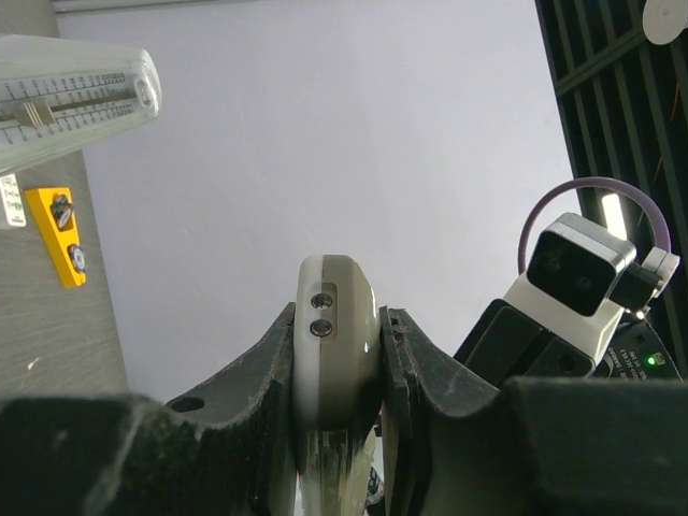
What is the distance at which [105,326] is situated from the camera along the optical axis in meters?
0.711

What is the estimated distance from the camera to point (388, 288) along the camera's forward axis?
87.7 centimetres

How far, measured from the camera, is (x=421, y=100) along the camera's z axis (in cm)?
90.8

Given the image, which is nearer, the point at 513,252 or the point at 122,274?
the point at 122,274

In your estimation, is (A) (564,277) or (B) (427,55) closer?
(A) (564,277)

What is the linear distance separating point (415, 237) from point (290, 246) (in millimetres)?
239

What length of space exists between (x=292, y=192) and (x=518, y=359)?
0.676 m

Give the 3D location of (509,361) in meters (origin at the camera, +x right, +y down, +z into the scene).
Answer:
(0.083, 0.052, 0.231)

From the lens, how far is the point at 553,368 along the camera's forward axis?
0.223 m

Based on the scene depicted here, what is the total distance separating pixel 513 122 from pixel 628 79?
5.048 ft

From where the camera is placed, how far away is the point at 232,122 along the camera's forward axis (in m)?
0.848

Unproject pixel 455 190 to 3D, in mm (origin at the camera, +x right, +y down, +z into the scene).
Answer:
(220, -132, 910)

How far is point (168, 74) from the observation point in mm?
834

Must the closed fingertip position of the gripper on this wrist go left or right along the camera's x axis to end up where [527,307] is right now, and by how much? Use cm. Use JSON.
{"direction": "right", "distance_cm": 9.9}

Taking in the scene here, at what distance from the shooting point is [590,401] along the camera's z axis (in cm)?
3.7

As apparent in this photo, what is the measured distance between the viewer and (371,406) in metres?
0.109

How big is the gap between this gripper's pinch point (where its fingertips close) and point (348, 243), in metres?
0.722

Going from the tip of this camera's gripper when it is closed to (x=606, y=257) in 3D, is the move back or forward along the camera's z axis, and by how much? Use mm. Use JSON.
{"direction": "forward", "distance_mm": 72}

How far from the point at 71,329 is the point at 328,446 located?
1.920ft

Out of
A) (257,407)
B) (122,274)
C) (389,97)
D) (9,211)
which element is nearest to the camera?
(257,407)

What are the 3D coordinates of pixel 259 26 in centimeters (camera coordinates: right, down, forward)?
(-15.7, -43.2, 86.7)

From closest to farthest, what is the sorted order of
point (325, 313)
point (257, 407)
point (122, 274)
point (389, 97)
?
point (257, 407), point (325, 313), point (122, 274), point (389, 97)

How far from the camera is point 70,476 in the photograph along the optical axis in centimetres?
3.1

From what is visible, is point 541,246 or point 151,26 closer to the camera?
point 541,246

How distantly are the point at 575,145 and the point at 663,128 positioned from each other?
0.555 m

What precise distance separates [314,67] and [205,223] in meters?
0.357

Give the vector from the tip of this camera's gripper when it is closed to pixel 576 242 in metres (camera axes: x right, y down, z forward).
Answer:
(0.116, -0.027, 0.080)
